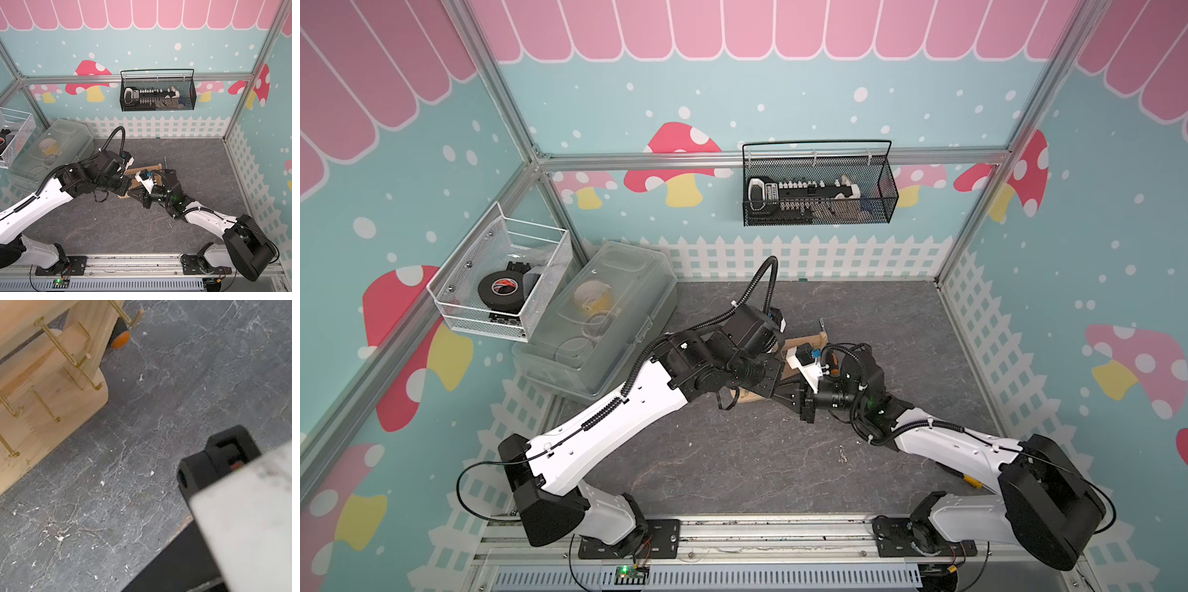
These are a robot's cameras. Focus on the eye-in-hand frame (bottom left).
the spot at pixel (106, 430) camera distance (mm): 380
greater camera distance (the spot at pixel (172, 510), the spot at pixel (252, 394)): spot at pixel (252, 394)
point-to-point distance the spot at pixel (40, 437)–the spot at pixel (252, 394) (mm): 243
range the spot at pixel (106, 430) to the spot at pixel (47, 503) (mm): 90
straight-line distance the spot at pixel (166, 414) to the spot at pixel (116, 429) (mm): 58
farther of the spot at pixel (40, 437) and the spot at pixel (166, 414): spot at pixel (166, 414)
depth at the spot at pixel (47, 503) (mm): 343
